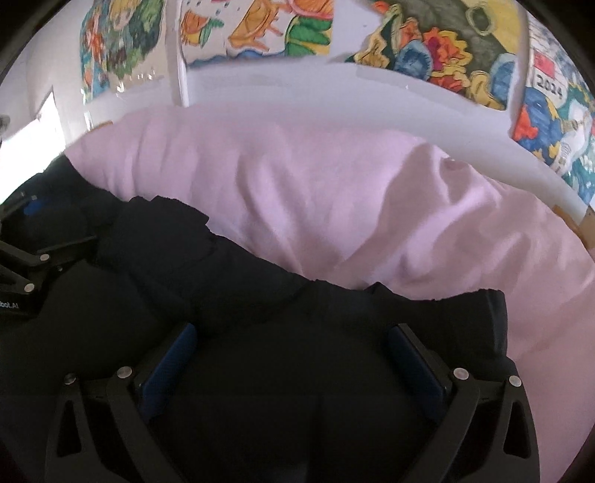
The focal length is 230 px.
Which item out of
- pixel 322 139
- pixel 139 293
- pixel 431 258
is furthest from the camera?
pixel 322 139

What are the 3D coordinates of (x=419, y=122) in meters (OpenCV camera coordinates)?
(0.167, -0.181, 0.235)

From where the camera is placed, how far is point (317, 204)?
0.529 ft

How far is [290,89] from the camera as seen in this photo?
0.874ft

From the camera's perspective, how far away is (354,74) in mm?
223

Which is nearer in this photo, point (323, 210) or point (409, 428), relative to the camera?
point (409, 428)

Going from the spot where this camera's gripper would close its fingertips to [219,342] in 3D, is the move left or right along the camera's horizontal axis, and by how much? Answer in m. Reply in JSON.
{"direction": "left", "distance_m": 0.039}

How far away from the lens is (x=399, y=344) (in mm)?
96

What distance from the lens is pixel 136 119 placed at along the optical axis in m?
0.214

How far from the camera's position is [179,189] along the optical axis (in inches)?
6.54

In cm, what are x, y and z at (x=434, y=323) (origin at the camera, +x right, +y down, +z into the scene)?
(7.7, 3.6, 10.7)

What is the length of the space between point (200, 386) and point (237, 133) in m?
0.204

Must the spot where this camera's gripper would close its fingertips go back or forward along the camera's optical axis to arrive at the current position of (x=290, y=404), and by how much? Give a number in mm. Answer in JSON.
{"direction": "back", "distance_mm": 51}

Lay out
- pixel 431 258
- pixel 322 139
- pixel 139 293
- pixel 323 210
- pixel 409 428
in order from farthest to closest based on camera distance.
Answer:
pixel 322 139 → pixel 323 210 → pixel 431 258 → pixel 139 293 → pixel 409 428

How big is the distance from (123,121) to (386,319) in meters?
0.381

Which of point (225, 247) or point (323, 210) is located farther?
point (323, 210)

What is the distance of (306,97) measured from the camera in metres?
0.270

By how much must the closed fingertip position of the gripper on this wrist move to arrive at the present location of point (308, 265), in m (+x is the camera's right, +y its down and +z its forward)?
(0.009, -0.031, 0.029)

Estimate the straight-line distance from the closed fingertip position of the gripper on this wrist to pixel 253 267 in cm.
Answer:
4.0

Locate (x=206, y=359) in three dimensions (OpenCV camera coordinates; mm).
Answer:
(-41, 48, 95)

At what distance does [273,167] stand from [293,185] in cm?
2.4

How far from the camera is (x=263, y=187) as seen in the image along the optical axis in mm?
169

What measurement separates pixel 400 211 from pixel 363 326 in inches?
3.48

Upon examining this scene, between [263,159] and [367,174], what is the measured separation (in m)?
0.086

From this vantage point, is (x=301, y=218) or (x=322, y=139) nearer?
(x=301, y=218)

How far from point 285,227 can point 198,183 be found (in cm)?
8.2

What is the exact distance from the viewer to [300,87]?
26.0 cm
